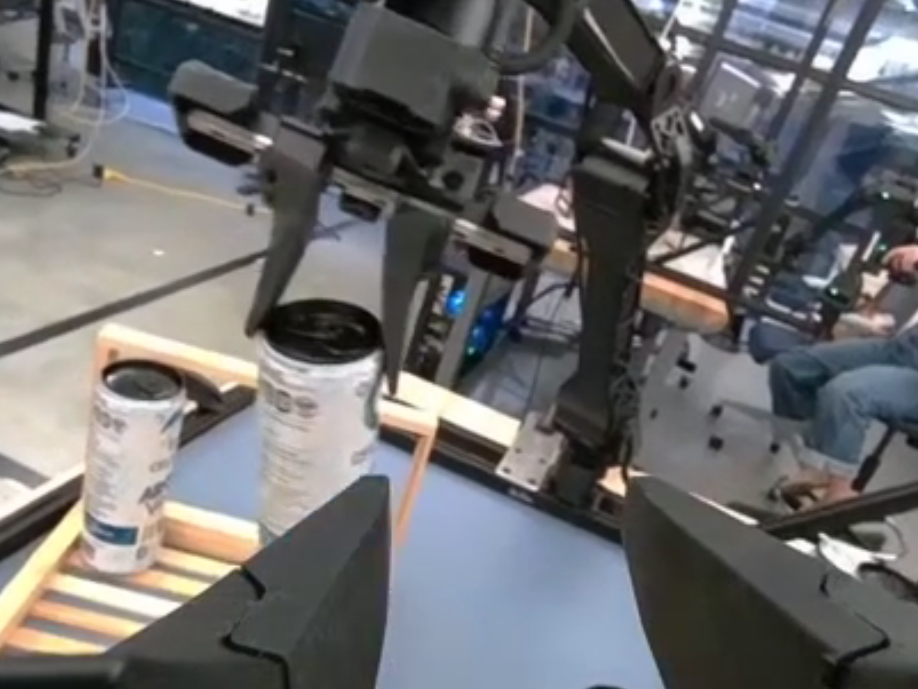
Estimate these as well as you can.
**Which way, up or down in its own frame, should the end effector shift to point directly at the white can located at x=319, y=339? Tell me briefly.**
Move the gripper down.

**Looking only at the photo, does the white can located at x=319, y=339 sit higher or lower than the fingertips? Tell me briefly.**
The white can located at x=319, y=339 is higher in the photo.

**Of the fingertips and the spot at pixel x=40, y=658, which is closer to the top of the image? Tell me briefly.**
The fingertips are closer to the top edge than the spot at pixel x=40, y=658.

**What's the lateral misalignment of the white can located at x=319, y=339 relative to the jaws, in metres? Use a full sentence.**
In the left-right direction, the white can located at x=319, y=339 is displaced from the claw by 0.066 m to the left.

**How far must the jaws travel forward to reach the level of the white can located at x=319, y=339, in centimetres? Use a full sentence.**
Ignoring sideways offset, the white can located at x=319, y=339 is ahead of the fingertips along the approach axis by 22.6 cm.

